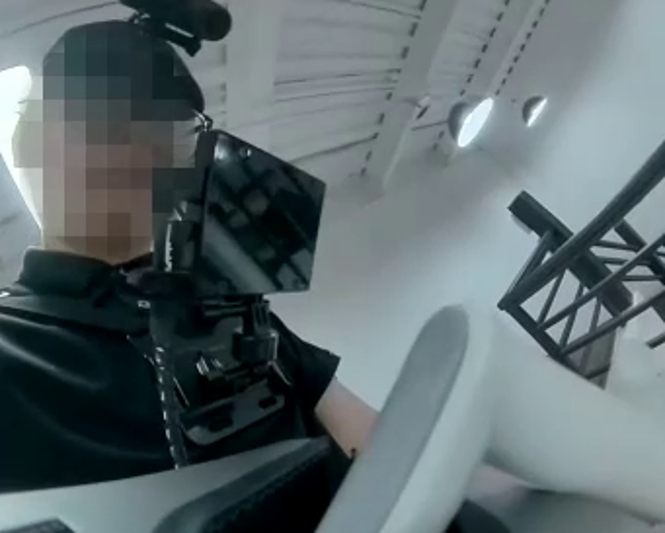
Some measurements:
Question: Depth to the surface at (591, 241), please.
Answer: Close to 91.5 centimeters.

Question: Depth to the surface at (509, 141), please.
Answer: Close to 475.7 centimeters.

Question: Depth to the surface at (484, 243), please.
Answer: Close to 364.3 centimeters.

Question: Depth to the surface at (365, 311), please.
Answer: Close to 271.6 centimeters.

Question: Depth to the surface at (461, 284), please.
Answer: Close to 315.6 centimeters.

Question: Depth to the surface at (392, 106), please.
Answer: Close to 292.4 centimeters.

